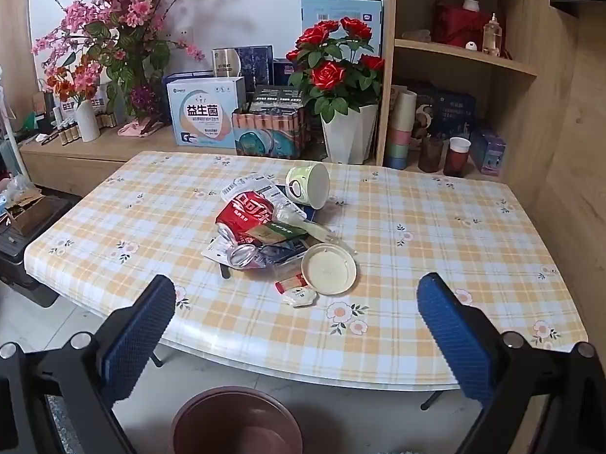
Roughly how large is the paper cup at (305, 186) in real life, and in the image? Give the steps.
Actual size ≈ 8.6 cm
Endpoints: (286, 186), (329, 186)
Size in pixels = 329 - 286 = 43 px
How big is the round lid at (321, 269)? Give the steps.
Actual size ≈ 9.5 cm
Endpoints: (301, 269), (356, 269)
Size in pixels = 356 - 301 = 55 px
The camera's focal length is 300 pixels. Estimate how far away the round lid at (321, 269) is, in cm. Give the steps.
Depth = focal length * actual size / size in pixels = 300 * 9.5 / 55 = 51.8 cm
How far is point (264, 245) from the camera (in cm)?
50.2
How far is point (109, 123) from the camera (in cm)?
129.5
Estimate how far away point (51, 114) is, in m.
1.362
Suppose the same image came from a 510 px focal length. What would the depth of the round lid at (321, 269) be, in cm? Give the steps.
Depth = focal length * actual size / size in pixels = 510 * 9.5 / 55 = 88.1 cm
